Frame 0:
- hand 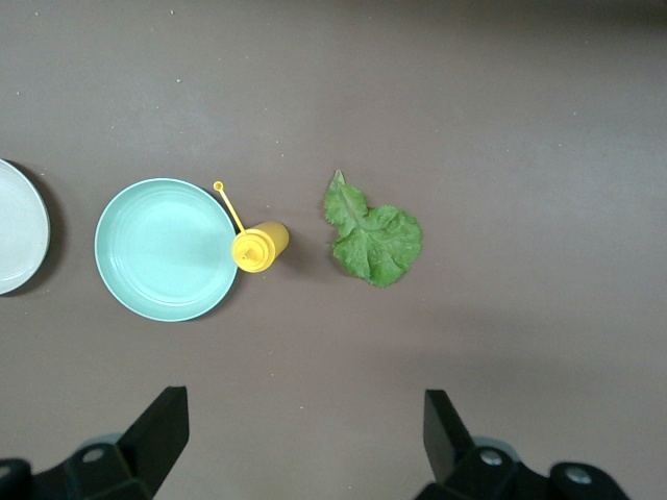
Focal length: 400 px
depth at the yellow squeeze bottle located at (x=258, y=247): 42.1 cm
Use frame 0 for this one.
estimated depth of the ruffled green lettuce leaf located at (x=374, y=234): 55.9 cm
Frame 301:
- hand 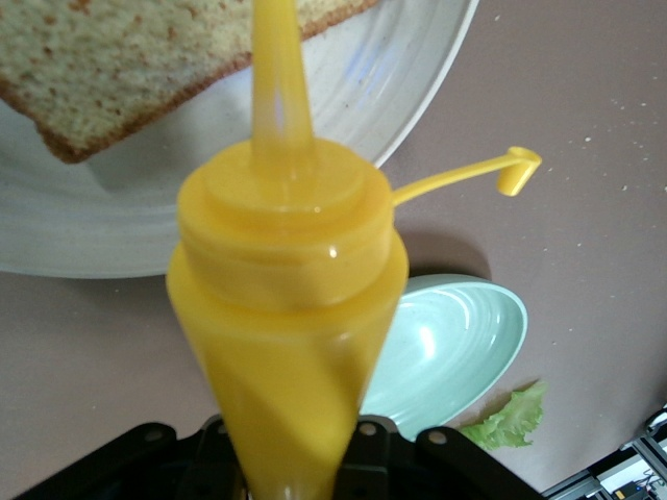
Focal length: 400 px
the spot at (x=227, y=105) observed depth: 13.5 cm
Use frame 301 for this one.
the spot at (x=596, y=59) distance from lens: 18.8 cm
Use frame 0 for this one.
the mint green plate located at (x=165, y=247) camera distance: 56.7 cm
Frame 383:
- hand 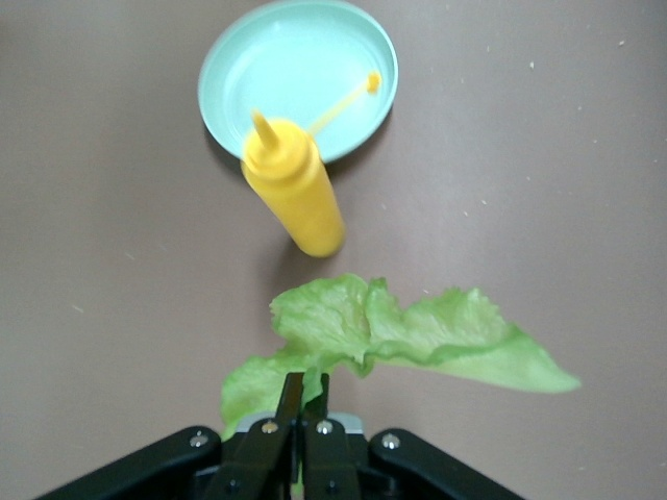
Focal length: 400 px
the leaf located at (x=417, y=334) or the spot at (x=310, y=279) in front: The leaf located at (x=417, y=334)
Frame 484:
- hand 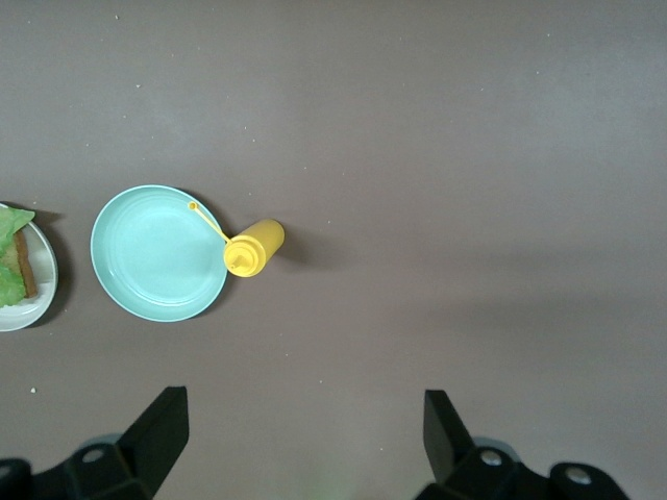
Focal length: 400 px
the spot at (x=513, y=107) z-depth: 53.3 cm
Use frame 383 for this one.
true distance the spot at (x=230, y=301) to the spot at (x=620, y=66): 43.0 cm
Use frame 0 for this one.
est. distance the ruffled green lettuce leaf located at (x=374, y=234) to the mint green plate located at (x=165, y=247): 29.5 cm
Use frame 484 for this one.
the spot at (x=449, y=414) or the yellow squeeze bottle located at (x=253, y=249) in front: The spot at (x=449, y=414)
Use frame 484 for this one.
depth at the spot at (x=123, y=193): 54.7 cm
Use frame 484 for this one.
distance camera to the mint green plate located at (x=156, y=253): 58.4 cm
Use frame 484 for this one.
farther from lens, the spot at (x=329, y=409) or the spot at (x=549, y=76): The spot at (x=329, y=409)
